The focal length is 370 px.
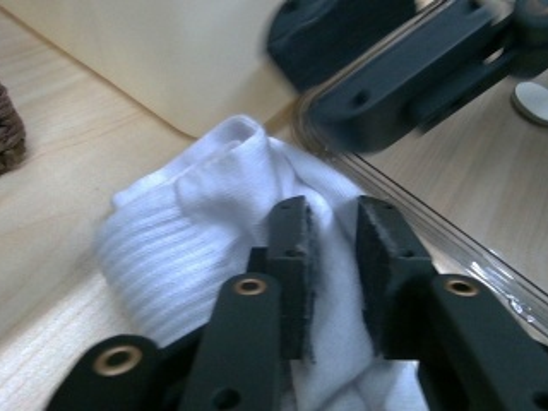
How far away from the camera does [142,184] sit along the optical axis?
0.375ft

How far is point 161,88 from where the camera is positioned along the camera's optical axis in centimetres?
14.5

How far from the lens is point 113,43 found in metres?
0.142

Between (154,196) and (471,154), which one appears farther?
(471,154)

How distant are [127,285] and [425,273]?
0.069 metres

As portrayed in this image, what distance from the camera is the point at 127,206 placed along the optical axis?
0.103 metres

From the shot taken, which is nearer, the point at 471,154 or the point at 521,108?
the point at 471,154

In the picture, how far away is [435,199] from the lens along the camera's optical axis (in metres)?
0.168

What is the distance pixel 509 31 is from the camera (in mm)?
68

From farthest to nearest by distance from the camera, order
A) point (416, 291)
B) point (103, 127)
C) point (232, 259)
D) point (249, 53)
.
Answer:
1. point (103, 127)
2. point (249, 53)
3. point (232, 259)
4. point (416, 291)

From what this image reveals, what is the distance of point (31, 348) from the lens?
0.354ft

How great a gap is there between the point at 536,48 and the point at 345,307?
0.068 meters

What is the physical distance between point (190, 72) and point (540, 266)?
0.556 ft

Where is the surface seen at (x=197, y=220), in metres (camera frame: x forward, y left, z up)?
(0.099, 0.020, -0.004)

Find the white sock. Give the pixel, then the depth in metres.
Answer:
[194,249], 0.096 metres

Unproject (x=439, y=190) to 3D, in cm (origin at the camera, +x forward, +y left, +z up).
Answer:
(17.2, -7.9, 0.7)

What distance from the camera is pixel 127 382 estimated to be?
0.051 m
